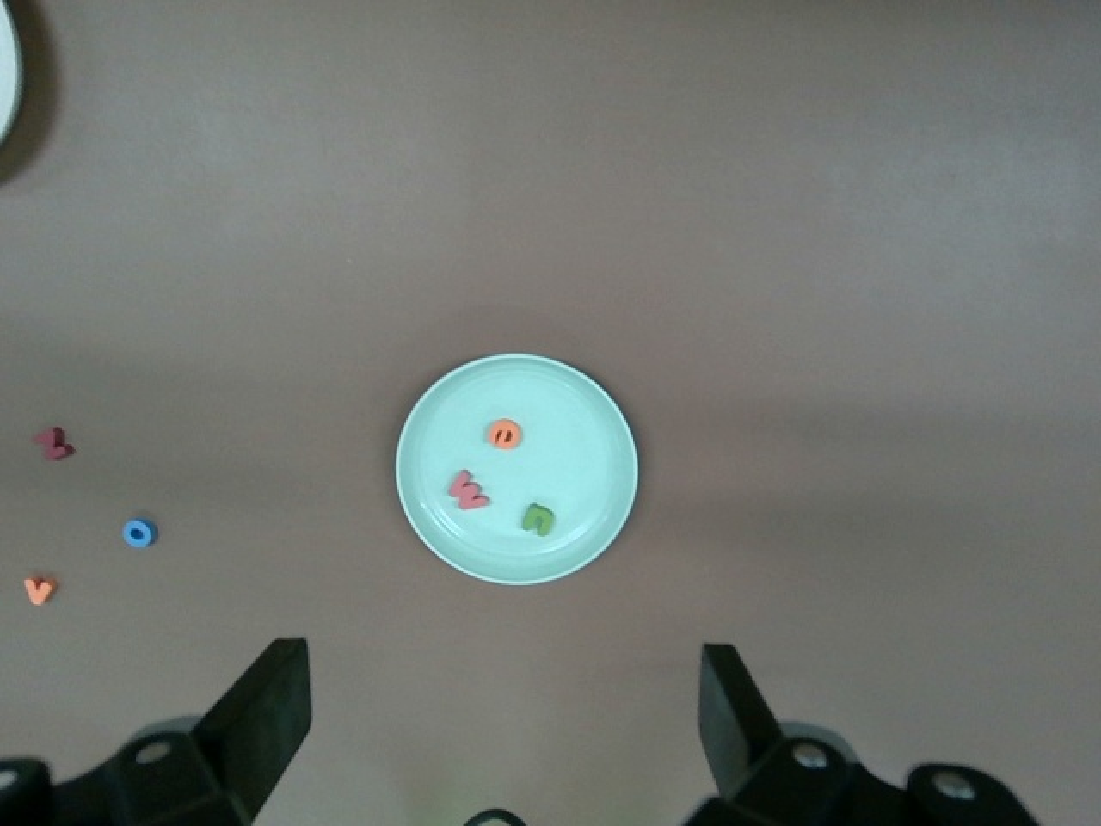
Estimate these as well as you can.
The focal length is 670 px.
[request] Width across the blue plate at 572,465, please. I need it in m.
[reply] about 0.198 m
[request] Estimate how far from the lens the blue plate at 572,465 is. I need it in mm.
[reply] about 564 mm
